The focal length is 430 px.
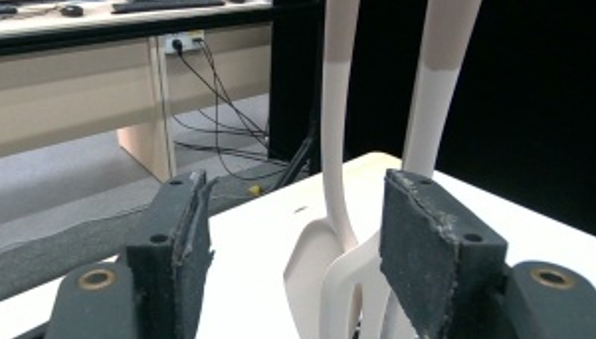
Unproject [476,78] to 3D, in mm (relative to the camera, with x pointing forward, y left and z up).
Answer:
(1304, -517, 266)

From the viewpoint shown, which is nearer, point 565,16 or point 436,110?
point 436,110

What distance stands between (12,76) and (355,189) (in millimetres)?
1224

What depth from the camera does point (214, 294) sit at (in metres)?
0.441

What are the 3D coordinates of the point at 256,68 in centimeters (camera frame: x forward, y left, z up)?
(191.6, 18.9, 45.1)

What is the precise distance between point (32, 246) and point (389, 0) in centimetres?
148.3

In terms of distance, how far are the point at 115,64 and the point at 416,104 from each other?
154.0cm

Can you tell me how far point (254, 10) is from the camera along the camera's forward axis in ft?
4.204

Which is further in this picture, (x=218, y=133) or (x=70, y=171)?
(x=218, y=133)

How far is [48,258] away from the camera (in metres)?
1.393

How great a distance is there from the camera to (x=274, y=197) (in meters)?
0.635

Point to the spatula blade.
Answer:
(367, 330)

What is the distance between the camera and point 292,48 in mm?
1556

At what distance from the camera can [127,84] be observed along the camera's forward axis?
1565 millimetres

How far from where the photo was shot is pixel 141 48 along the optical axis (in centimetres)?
154.9

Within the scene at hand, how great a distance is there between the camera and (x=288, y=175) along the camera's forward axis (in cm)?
166.8

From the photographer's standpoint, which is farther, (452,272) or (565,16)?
(565,16)

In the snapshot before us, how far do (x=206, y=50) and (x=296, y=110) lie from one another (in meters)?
0.431
